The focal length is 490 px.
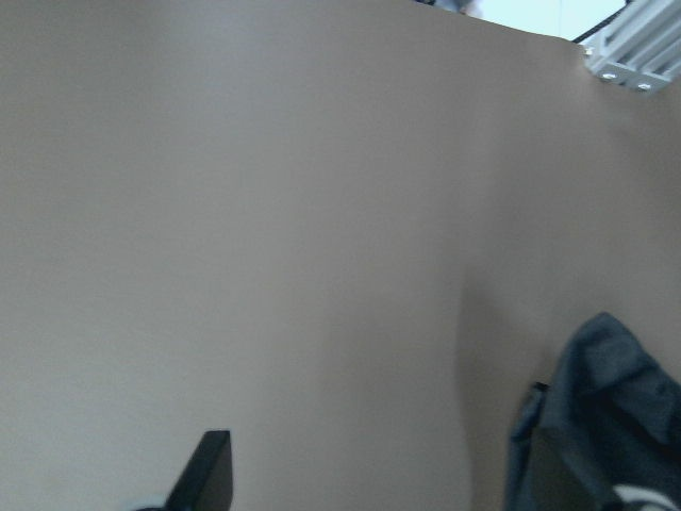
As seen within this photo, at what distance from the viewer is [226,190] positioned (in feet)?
1.116

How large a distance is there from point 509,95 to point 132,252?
318 millimetres

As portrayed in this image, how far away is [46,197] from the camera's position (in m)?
0.313

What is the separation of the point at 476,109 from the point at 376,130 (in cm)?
8.9

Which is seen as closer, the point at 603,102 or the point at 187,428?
the point at 187,428

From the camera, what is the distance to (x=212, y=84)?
1.196 feet

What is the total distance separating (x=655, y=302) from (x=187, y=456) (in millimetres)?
355

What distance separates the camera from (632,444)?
33.5cm

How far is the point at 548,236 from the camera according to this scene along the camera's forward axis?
38.0 cm

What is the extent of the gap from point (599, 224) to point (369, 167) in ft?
0.624

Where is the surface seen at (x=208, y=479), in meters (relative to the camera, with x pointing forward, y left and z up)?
(0.111, 0.030, -0.050)

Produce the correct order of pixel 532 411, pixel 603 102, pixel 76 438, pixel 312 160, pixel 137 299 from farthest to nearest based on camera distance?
1. pixel 603 102
2. pixel 312 160
3. pixel 532 411
4. pixel 137 299
5. pixel 76 438

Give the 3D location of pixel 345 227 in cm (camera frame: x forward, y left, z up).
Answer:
(34.9, -0.3, 2.2)

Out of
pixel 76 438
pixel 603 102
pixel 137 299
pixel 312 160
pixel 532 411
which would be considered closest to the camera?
pixel 76 438

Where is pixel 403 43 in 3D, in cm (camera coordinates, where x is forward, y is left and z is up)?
(40.8, -5.2, 17.7)

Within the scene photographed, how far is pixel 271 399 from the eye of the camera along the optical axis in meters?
0.299

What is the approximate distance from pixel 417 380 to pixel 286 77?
0.243 metres

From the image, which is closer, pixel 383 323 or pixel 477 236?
pixel 383 323

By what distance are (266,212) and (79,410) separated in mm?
164

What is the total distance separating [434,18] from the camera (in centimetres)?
41.9

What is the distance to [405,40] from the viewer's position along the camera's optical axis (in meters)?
0.409

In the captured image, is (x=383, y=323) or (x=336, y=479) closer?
(x=336, y=479)

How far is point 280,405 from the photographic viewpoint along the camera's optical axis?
298 mm
